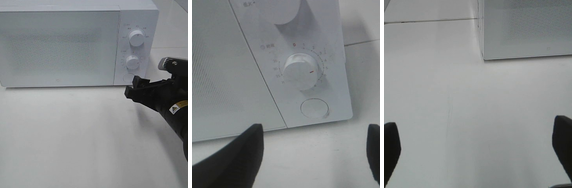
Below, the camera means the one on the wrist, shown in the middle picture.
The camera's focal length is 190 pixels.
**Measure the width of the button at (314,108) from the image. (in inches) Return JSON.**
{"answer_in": 1.4}

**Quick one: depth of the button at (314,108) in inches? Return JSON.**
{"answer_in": 10.0}

